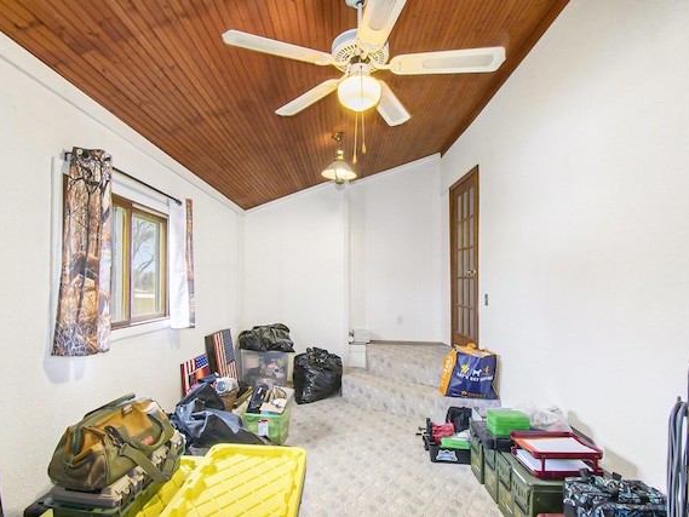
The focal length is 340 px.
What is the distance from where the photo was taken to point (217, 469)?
1.40 metres

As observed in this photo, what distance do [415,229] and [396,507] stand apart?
3429 mm

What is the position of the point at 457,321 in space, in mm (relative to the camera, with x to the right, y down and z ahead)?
(1349, 757, 4129)

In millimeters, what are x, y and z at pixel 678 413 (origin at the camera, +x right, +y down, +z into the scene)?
(1076, 500, 1128)

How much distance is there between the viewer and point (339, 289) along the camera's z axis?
466 centimetres

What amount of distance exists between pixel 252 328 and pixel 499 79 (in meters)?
3.81

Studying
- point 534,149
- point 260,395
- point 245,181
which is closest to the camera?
point 534,149

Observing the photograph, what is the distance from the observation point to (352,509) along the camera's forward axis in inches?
79.9

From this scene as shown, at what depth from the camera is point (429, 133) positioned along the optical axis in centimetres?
385

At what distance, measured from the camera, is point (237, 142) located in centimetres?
284

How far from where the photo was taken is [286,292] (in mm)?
4733

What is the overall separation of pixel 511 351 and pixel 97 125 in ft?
10.5

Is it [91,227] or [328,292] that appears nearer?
[91,227]

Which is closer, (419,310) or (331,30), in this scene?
(331,30)

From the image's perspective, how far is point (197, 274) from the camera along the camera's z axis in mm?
3294

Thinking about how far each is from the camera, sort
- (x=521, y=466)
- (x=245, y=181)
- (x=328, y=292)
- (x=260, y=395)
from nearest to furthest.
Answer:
(x=521, y=466) → (x=260, y=395) → (x=245, y=181) → (x=328, y=292)

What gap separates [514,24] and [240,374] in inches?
168

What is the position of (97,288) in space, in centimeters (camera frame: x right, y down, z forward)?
(-125, 15, 169)

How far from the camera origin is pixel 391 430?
3120mm

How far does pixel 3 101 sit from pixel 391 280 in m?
4.16

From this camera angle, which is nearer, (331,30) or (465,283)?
(331,30)

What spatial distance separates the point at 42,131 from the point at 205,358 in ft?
7.91

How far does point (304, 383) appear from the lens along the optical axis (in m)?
3.87
